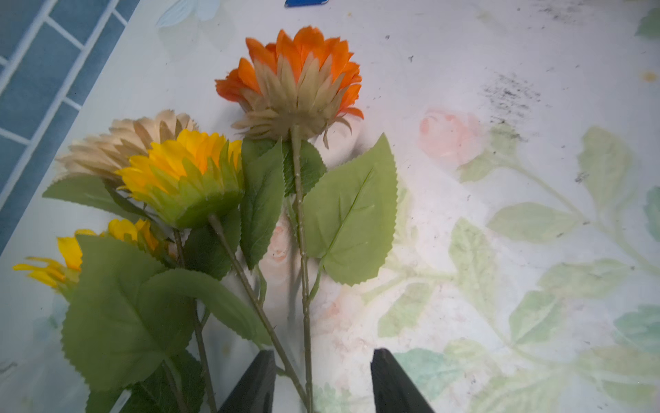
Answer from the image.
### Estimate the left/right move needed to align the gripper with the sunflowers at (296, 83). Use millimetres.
14 millimetres left

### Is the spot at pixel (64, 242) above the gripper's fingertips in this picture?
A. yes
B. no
A. yes

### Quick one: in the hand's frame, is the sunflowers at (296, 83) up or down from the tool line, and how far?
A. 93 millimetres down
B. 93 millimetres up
B. 93 millimetres up

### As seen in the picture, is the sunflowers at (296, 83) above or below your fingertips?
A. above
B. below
A. above

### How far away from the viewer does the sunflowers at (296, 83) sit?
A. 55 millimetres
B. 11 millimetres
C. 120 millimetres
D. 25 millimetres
C. 120 millimetres

